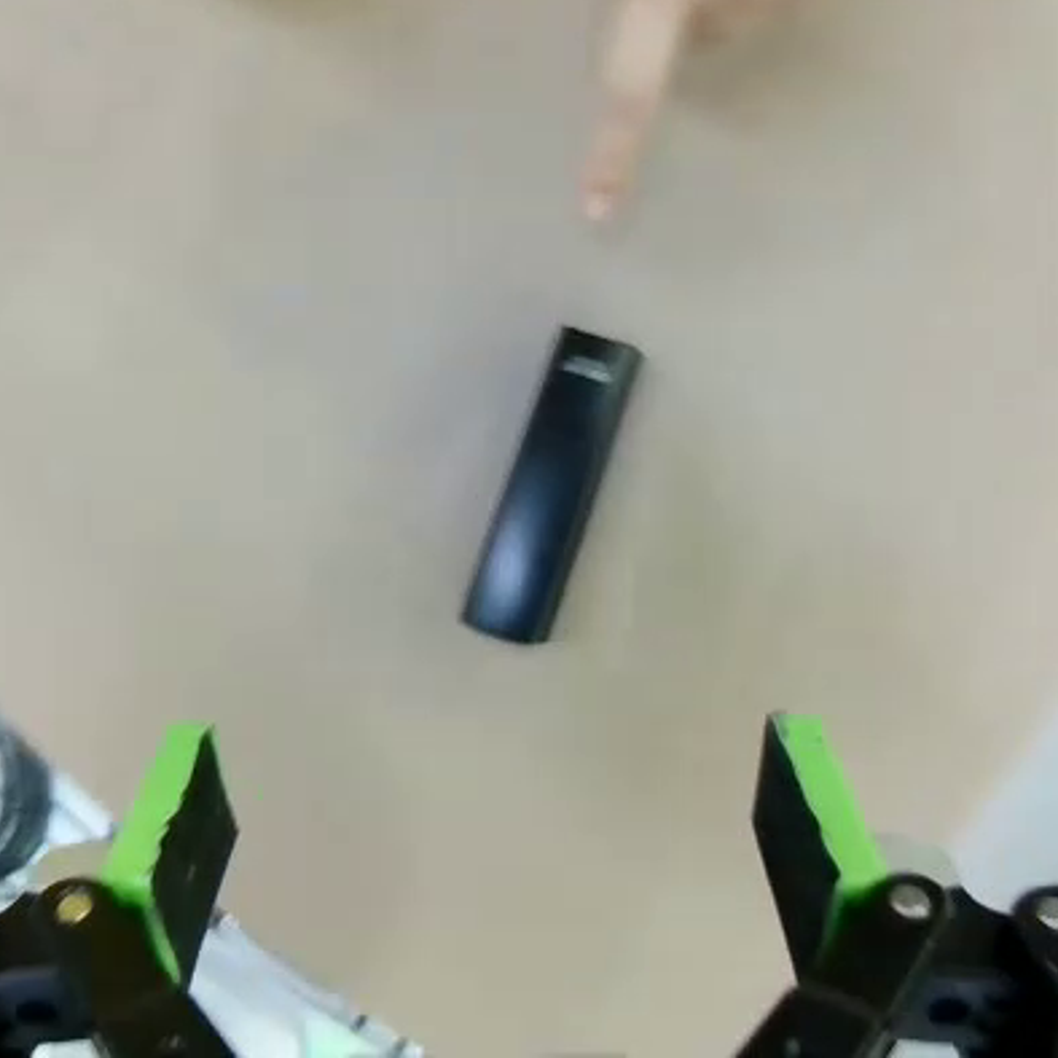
(1) Before I do anything, I need to know how wide the stapler at (551, 482) is. In millimetres, please.
Solution: About 31 mm.
(2) length the stapler at (551, 482) please
In millimetres, please.
Solution: About 111 mm.
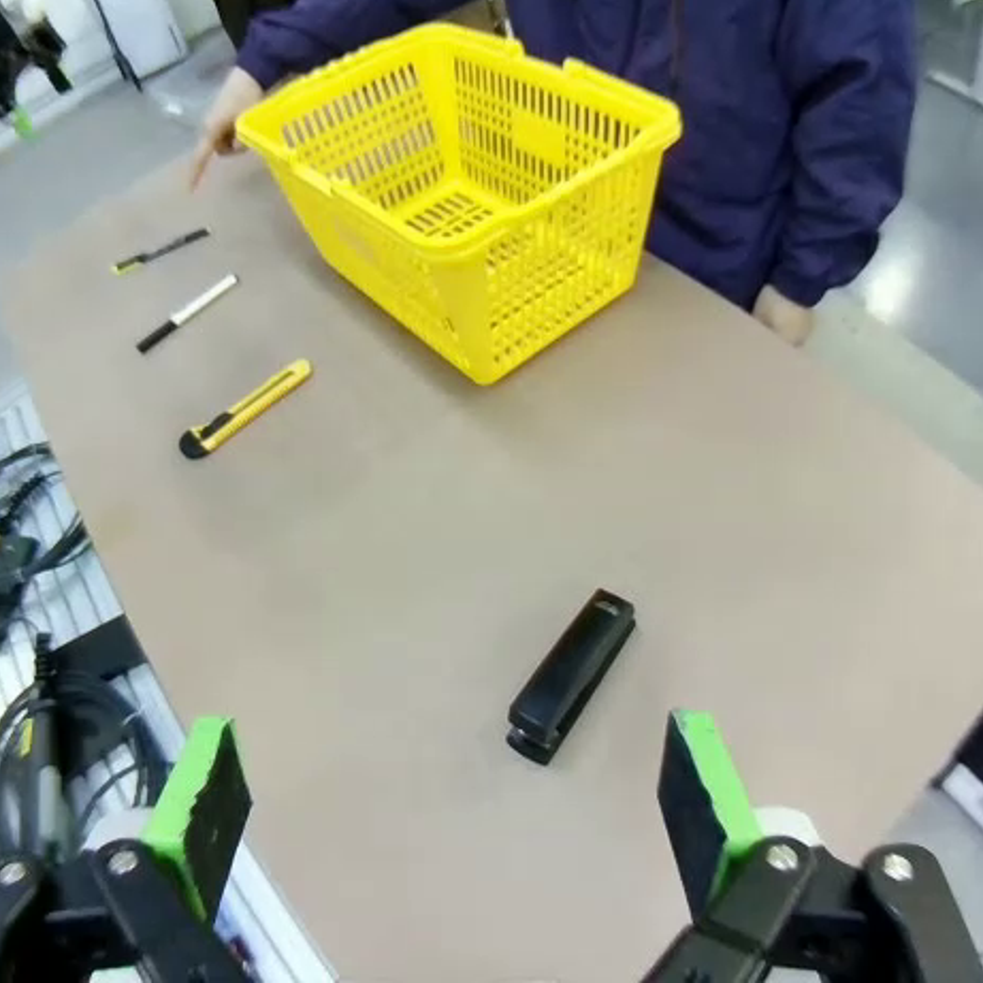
(3) Before I do anything, I need to know how wide the black stapler at (570, 674) is. In millimetres, please.
Solution: About 38 mm.
(4) length the black stapler at (570, 674) please
In millimetres, please.
Solution: About 120 mm.
